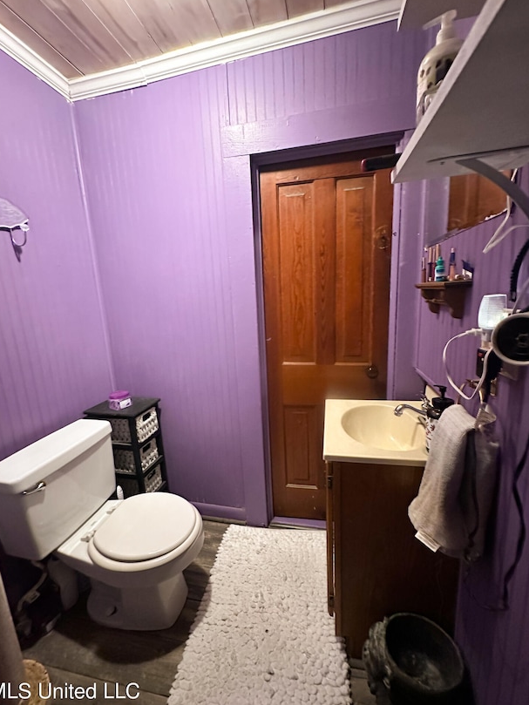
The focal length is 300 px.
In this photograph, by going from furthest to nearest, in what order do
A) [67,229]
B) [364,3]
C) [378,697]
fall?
[67,229] > [364,3] > [378,697]

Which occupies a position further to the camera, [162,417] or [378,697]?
[162,417]

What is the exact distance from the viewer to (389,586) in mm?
1085

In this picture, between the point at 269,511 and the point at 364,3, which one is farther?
the point at 269,511

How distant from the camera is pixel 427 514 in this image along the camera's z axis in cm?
80

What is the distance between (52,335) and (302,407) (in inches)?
52.6

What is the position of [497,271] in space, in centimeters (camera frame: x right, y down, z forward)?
(57, -20, 74)

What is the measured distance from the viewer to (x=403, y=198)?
134cm

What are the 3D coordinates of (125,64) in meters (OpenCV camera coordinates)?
(-0.67, -1.40, 1.48)

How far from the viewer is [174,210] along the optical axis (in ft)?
5.23

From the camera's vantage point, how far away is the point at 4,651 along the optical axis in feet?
2.34

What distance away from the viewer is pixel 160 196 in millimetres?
1597

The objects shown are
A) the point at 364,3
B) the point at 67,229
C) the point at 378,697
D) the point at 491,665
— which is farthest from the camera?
the point at 67,229

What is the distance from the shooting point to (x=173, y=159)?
155 cm

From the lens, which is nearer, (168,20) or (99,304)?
(168,20)

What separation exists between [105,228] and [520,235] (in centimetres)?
183

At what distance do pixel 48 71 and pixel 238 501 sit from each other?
95.8 inches

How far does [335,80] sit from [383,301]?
989mm

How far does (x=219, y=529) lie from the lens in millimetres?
1812

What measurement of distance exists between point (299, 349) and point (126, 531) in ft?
3.74

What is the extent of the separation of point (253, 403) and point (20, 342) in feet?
3.63

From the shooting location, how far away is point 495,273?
75cm

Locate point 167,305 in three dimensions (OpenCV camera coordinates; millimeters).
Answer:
(-539, -261, 1697)
